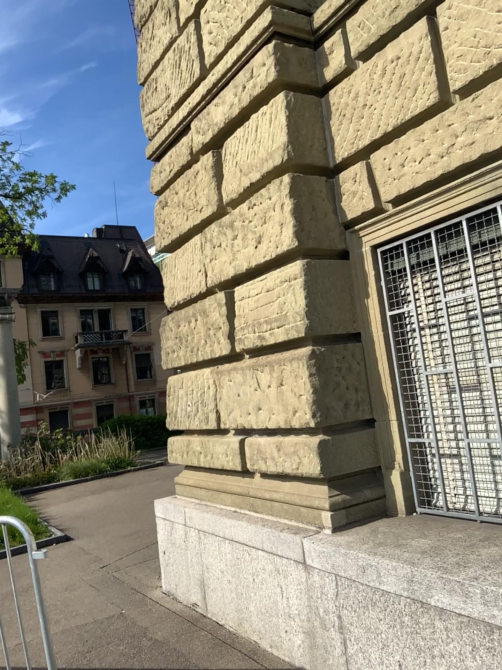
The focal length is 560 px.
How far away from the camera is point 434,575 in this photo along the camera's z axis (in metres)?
2.24

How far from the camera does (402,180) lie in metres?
2.95

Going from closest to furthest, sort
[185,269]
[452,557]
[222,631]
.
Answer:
[452,557], [222,631], [185,269]

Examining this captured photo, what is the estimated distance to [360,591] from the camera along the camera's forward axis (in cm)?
258

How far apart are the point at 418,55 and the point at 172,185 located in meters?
2.20

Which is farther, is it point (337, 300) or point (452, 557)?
point (337, 300)

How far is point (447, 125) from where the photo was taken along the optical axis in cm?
267

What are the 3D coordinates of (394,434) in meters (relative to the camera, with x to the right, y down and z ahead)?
(0.83, 0.61, 3.20)

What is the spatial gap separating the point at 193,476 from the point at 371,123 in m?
2.82

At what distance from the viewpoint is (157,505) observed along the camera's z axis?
14.6 feet

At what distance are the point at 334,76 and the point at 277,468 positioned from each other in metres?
2.33

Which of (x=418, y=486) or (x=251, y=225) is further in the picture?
(x=251, y=225)

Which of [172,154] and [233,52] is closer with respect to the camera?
[233,52]

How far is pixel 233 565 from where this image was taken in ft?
11.8

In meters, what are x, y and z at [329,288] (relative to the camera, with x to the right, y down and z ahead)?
(0.46, -0.23, 3.26)

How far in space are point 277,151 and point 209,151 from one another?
29.8 inches

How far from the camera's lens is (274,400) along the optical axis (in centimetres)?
335

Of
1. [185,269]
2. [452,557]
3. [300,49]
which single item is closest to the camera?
[452,557]

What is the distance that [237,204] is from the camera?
12.0 ft

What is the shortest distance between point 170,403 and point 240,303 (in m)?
1.36

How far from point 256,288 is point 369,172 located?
97 centimetres

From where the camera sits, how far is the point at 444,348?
119 inches

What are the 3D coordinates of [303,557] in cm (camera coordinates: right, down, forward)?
(28, 121, 294)
